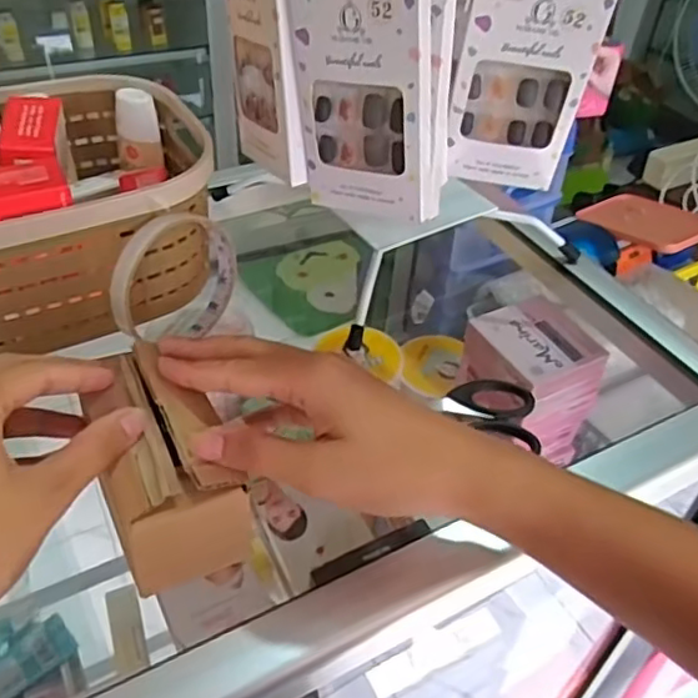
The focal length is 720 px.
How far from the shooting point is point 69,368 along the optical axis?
1.021ft

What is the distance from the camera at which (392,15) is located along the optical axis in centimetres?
32.0

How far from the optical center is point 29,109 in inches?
16.37

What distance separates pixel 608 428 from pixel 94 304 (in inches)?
16.92

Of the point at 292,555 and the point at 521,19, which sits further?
the point at 292,555

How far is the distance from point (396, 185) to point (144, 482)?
0.194m

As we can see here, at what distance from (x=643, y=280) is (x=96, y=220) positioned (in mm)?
579

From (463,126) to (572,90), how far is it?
60mm

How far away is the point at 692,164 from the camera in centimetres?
103.0

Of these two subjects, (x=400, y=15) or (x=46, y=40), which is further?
(x=46, y=40)

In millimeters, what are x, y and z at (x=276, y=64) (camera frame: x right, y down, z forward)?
(-37, -147, 362)

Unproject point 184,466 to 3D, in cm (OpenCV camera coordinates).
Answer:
(-6.9, 4.9, 30.2)

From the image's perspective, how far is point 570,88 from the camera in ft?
1.240

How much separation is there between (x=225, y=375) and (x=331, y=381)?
5.1cm

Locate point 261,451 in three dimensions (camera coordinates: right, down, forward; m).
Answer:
(-0.036, 0.042, 0.296)

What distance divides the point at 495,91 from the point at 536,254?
6.65 inches

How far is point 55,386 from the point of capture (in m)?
0.304

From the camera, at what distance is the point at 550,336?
53.7 centimetres

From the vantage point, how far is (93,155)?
0.499 meters

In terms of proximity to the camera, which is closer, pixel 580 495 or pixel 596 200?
pixel 580 495

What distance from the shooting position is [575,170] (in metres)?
2.522

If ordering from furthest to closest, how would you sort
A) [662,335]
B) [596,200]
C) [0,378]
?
[596,200]
[662,335]
[0,378]

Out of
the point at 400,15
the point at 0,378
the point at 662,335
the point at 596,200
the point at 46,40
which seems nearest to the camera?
the point at 0,378
